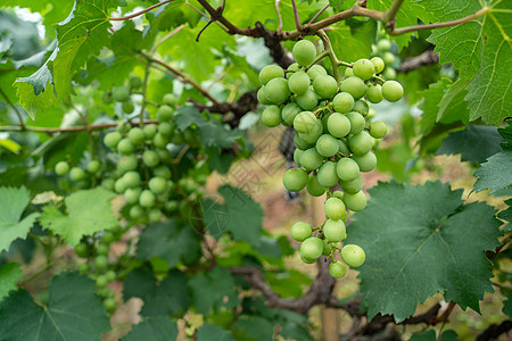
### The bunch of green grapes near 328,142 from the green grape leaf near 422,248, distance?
About 0.168 metres.

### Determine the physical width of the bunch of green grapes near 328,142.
About 0.076 metres.

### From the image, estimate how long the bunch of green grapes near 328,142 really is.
About 0.152 metres.

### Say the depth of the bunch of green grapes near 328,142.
About 0.323 metres.

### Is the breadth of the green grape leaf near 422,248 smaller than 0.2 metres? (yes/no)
Yes.

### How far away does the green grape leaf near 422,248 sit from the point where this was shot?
About 0.435 metres.

